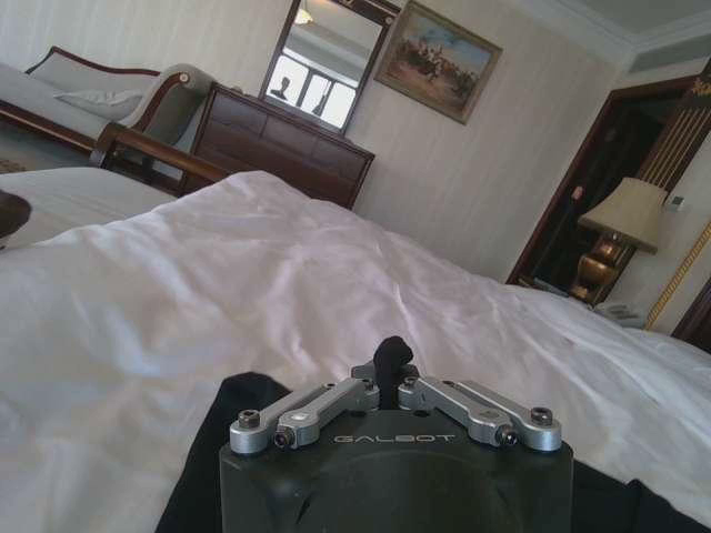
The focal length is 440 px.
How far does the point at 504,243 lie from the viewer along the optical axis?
3662 mm

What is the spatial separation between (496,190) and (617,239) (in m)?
1.282

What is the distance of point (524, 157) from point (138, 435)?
144.97 inches

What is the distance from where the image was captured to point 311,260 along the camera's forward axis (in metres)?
0.782

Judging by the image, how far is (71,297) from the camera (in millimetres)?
324

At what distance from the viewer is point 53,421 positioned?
239 millimetres

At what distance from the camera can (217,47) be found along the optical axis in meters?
3.101

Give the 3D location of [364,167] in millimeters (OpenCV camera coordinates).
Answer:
(52, -721, 2967)

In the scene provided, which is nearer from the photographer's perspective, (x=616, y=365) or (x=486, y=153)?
(x=616, y=365)

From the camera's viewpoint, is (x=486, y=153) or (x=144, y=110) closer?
(x=144, y=110)

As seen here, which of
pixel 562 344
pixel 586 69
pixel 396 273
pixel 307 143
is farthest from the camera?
pixel 586 69

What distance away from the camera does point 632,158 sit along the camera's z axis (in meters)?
3.330

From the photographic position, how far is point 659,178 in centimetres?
253.8

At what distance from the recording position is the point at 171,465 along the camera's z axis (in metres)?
0.259

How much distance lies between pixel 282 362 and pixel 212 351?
73 millimetres

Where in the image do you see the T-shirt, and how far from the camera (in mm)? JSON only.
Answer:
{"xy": [206, 472], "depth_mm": 264}

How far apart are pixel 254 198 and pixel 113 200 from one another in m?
0.417

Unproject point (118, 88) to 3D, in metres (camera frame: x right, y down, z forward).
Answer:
(-1.609, -1.251, 2.925)
